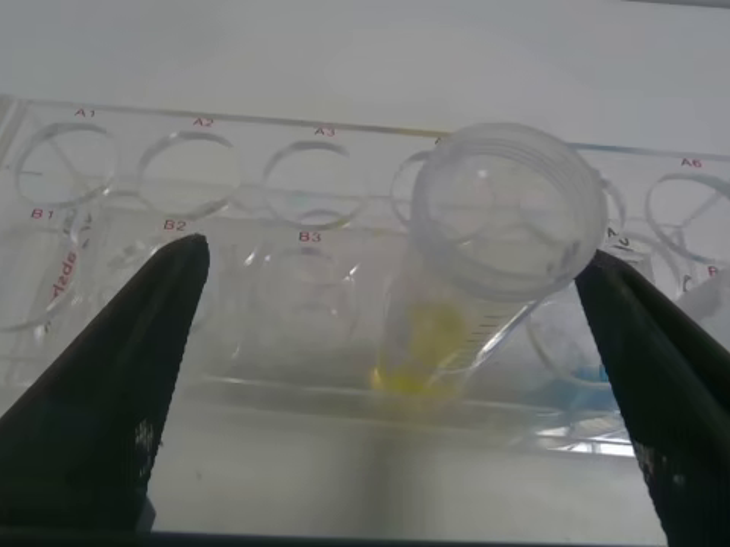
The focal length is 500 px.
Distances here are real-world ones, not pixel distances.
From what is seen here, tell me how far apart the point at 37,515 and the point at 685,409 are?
9.5 centimetres

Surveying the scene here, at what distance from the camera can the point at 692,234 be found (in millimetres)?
223

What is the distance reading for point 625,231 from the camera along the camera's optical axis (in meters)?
0.221

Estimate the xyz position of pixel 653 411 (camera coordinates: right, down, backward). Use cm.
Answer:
(5.0, 2.4, -8.7)

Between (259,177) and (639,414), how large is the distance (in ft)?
0.588

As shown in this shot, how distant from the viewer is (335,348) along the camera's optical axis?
0.616ft

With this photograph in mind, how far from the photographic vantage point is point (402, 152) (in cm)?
23.8

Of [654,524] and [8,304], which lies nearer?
[654,524]

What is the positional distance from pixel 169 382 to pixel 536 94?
23.7 cm

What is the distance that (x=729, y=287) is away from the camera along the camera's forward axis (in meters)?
0.117

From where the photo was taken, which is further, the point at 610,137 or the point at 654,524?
the point at 610,137

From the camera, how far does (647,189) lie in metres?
0.234

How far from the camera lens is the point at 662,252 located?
217 millimetres

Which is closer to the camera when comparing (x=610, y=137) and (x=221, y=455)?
(x=221, y=455)

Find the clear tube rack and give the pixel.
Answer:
(34, 228)

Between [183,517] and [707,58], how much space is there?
1.114 feet

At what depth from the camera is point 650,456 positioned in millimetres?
88

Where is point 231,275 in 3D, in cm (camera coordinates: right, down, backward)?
(-5.3, 0.1, -19.5)
